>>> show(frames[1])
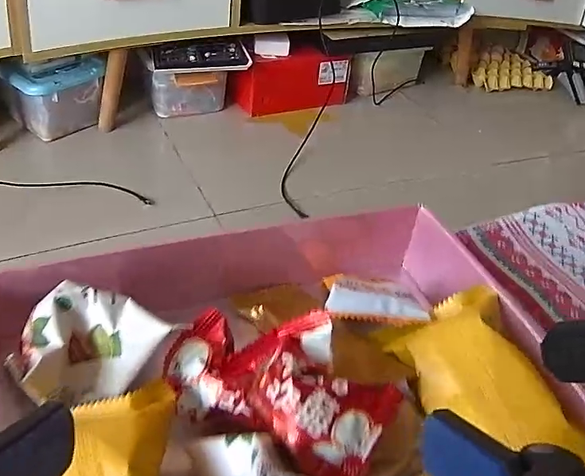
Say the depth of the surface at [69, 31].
Roughly 90.7 cm.
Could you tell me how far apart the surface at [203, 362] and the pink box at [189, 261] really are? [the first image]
Roughly 6.9 cm.
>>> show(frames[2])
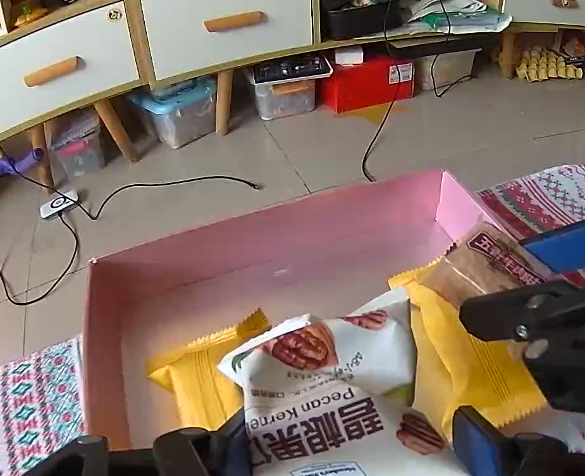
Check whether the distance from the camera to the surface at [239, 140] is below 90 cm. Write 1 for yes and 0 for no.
0
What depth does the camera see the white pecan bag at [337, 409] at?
Close to 11.7 cm.
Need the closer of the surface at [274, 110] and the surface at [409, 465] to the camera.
The surface at [409, 465] is nearer.
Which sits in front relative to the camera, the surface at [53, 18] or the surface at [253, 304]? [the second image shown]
The surface at [253, 304].
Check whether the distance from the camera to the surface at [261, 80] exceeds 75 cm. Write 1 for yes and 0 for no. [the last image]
1
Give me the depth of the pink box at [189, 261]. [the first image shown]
The camera is 29.4 cm from the pink box at [189, 261].
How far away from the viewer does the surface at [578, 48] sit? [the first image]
Somewhere near 148.2 cm.
